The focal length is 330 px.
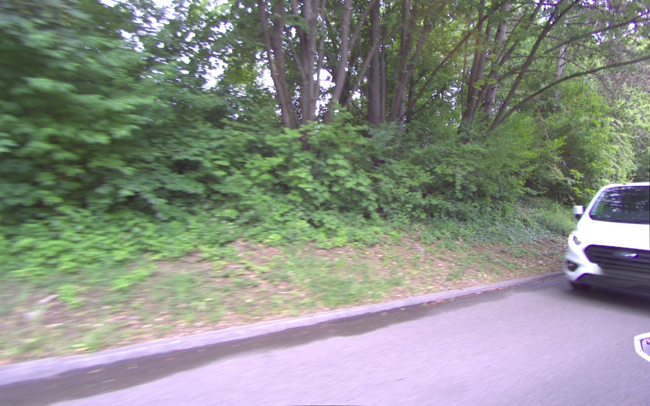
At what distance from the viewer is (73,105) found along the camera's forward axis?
4074 millimetres

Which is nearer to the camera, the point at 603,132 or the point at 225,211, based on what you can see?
the point at 225,211

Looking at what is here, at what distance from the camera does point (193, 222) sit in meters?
5.55

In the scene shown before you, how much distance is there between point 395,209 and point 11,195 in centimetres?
698

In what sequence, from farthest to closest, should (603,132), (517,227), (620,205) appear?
(603,132)
(517,227)
(620,205)

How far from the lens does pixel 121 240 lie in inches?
187

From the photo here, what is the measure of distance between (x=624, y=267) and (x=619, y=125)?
563 inches

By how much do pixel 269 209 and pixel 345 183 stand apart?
1.59 m

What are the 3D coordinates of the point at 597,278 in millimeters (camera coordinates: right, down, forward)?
(5202, 1359, 6414)

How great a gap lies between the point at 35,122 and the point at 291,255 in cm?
373

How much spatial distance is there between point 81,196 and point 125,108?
177 centimetres

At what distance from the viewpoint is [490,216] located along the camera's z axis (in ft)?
31.7

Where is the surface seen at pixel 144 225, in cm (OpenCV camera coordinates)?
(-271, 29, 494)

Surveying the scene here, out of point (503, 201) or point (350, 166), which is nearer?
point (350, 166)

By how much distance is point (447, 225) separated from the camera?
8455 millimetres

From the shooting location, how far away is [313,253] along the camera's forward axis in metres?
5.87

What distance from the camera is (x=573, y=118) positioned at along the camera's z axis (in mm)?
13210

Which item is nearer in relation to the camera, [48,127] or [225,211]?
[48,127]

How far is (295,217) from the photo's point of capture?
622 cm

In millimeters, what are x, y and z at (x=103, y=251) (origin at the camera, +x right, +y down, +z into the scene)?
(-2957, 585, 4395)

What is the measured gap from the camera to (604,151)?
12979mm

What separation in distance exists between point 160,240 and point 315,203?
11.1 feet

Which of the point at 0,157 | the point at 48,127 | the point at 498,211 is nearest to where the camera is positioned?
the point at 48,127
